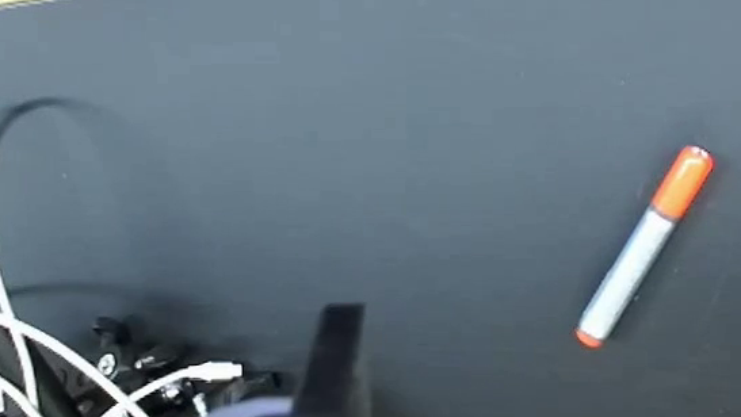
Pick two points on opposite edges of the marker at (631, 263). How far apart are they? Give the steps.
Actual size ≈ 13.2 cm
Edges: (581, 343), (703, 149)
Size in pixels = √((703 - 581)² + (343 - 149)²) = 229 px
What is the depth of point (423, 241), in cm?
59.7
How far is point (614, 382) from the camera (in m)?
0.595
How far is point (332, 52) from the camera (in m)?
0.570
